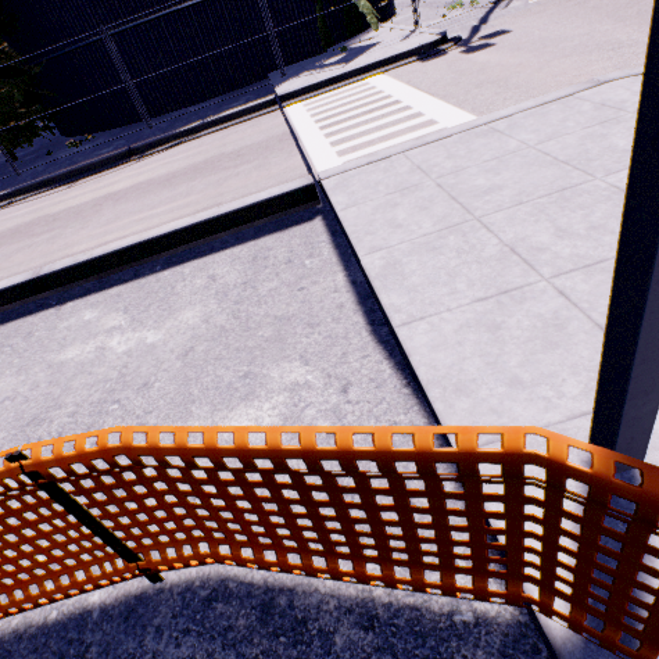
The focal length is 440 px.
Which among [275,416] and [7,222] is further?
[7,222]

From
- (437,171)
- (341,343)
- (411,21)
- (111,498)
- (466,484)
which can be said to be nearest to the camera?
(466,484)

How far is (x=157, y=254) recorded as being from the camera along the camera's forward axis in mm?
6782

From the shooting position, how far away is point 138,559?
95.8 inches

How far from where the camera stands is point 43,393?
4949 mm

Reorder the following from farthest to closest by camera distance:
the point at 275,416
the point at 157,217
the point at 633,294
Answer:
the point at 157,217 > the point at 275,416 > the point at 633,294

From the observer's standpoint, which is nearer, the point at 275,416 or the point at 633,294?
the point at 633,294

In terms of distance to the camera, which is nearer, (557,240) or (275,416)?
(275,416)

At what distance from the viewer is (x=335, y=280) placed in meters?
5.23

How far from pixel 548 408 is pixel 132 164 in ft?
42.2

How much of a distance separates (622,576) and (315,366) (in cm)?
270

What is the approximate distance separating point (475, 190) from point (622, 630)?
4.31 meters

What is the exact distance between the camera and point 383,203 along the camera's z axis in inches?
213

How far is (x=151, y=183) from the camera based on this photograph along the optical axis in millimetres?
10079

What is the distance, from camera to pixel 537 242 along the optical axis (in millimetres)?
3995

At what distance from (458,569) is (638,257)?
145cm

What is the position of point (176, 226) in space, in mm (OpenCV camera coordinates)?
(-2328, -1566, 6637)

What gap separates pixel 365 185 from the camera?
19.7 feet

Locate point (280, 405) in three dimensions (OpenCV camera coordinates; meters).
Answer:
(-0.39, 0.60, 3.50)

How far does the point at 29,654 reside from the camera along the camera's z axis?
248cm

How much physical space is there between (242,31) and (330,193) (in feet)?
44.5

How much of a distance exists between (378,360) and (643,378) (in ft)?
6.94

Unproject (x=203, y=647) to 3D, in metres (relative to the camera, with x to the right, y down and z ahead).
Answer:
(-0.66, 1.64, 2.29)
